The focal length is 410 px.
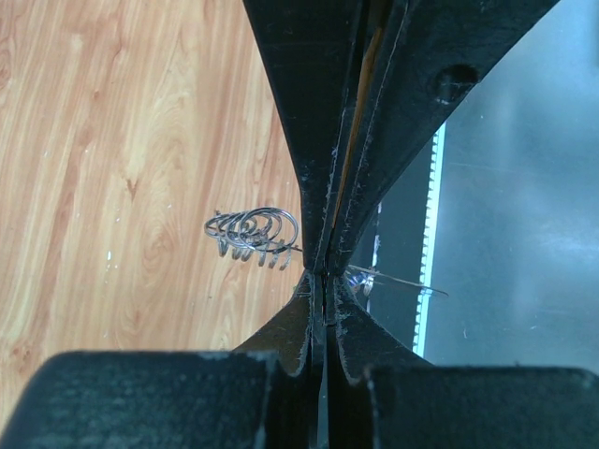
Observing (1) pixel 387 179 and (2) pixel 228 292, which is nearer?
(1) pixel 387 179

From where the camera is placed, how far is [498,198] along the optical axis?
45.7cm

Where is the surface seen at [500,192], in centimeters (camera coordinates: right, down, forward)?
(23.6, -3.8, 45.9)

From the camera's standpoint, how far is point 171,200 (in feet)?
1.45

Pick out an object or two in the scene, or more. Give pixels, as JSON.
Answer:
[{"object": "keyring", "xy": [252, 231]}]

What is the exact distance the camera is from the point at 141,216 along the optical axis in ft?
1.44

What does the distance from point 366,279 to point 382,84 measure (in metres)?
0.36

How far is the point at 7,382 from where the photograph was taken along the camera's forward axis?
0.41m

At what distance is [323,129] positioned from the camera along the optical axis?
0.09 meters

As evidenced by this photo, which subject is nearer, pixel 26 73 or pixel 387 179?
pixel 387 179

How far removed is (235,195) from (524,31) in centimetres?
39.9

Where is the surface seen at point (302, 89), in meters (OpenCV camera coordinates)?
(0.001, -0.026, 0.079)

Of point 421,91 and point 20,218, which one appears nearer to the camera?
point 421,91

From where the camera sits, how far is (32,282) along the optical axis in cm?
42.3

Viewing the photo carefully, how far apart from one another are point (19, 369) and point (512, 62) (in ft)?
2.11

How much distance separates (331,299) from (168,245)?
357 millimetres

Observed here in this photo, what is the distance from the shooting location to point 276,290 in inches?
17.04

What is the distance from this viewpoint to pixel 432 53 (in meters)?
0.07
